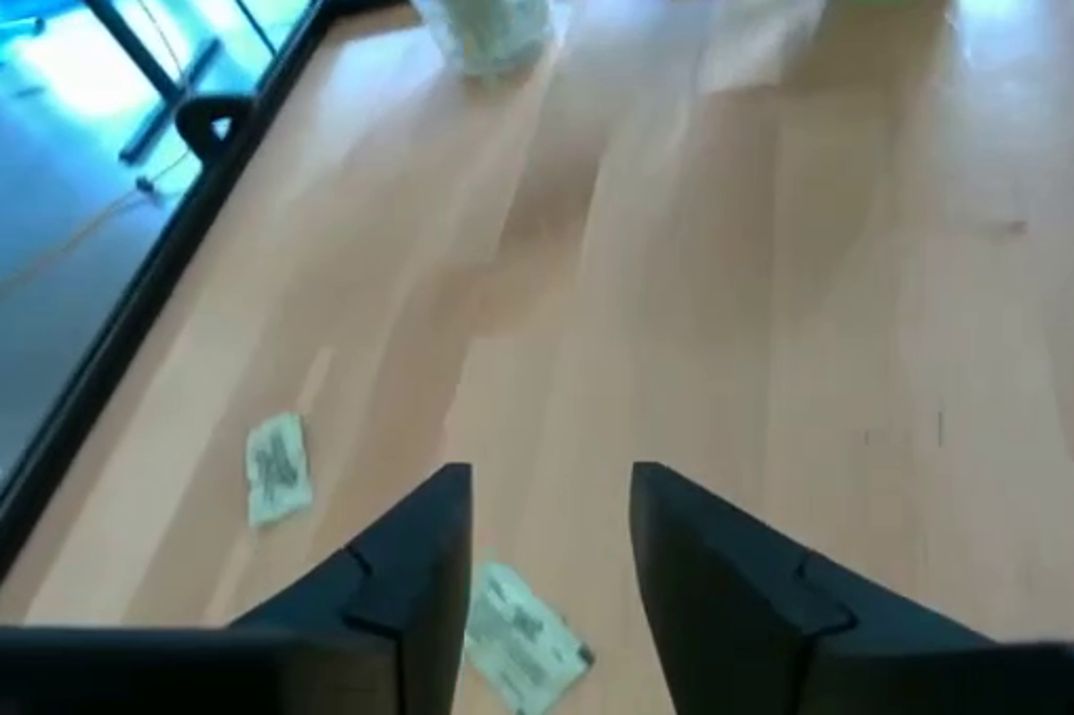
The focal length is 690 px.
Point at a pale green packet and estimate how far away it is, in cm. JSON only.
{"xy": [526, 644], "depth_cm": 25.5}
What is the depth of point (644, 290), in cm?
33.1
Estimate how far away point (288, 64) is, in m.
0.584
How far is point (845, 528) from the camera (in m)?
0.239
